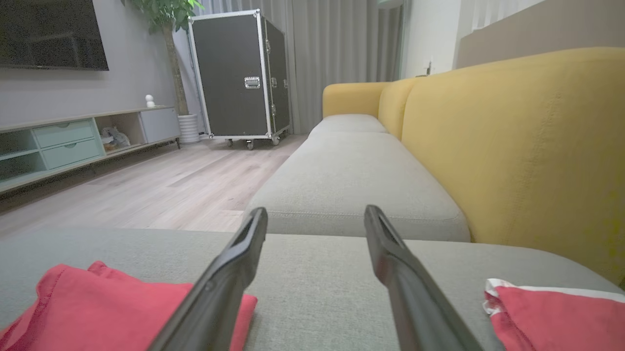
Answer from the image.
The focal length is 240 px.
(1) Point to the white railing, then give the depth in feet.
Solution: I can't answer that: there isn't a white railing in the photo.
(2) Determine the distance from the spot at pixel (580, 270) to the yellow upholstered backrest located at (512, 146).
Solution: About 0.8 feet
